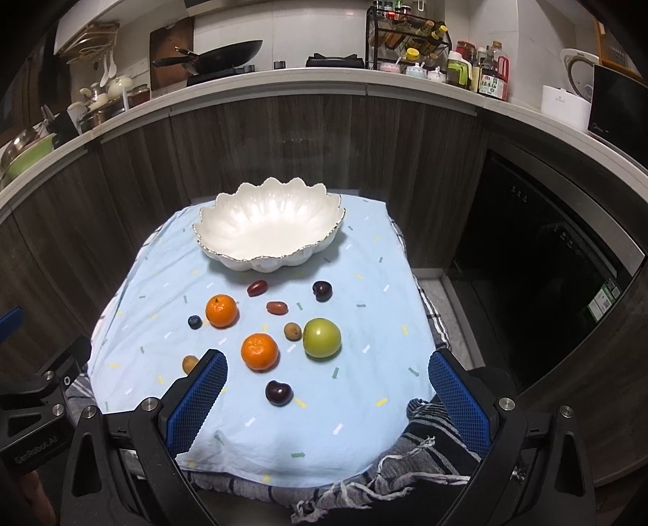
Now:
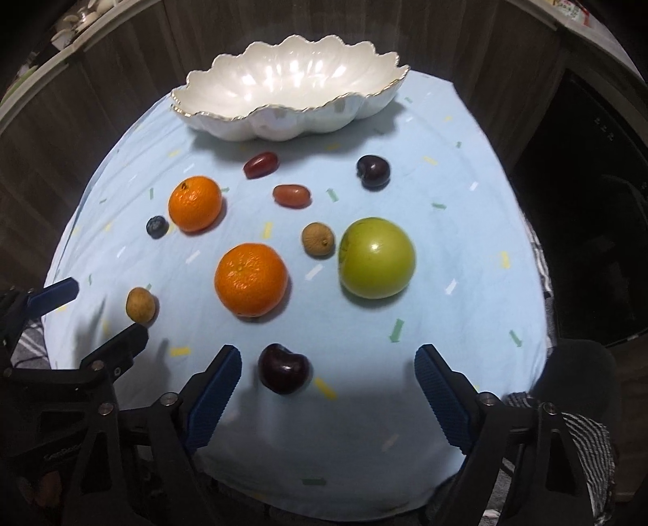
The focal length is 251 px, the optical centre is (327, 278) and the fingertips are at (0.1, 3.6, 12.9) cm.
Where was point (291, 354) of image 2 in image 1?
[281, 383]
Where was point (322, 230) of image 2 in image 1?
[294, 326]
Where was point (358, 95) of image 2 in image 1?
[311, 245]
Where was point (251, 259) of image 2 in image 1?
[260, 340]
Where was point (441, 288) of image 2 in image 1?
[360, 350]
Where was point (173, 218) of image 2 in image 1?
[209, 318]
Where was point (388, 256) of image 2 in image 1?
[324, 336]
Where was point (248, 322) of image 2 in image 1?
[259, 372]
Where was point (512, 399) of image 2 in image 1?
[411, 402]
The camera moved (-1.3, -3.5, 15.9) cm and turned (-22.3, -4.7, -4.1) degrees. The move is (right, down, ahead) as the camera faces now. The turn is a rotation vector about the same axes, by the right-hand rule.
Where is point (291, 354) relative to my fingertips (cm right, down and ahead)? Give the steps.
In image 1: (281, 383)
Lens distortion: too large to triangulate
Estimated depth ≈ 13.3 cm
Right of the camera ≈ -2.0 cm
Down from the camera ≈ 4.2 cm
Offset = (right, down, depth) − fingertips = (-2.0, 4.2, 13.3) − (0.1, 3.6, 12.9) = (-2.1, 0.6, 0.4) cm
Is that point where the fingertips would close? maybe
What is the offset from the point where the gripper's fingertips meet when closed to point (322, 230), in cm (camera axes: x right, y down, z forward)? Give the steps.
In image 1: (294, 326)
Lens distortion: small
Without the rotation = (294, 326) rotated by (22.3, 4.7, 4.1) degrees = (315, 225)
Disparity in x = 315 − 322 = -7 px, too small to triangulate
Estimated depth ≈ 16.4 cm
Right of the camera = (x − centre x) × depth / focal length = (322 − 327) × 16.4 / 251 = -0.3 cm
Down from the camera = (y − centre y) × depth / focal length = (230 − 278) × 16.4 / 251 = -3.1 cm
Offset = (right, down, depth) − fingertips = (-0.3, -3.1, 16.4) − (0.1, 3.6, 12.9) = (-0.4, -6.7, 3.5) cm
Is that point where the fingertips would close? no
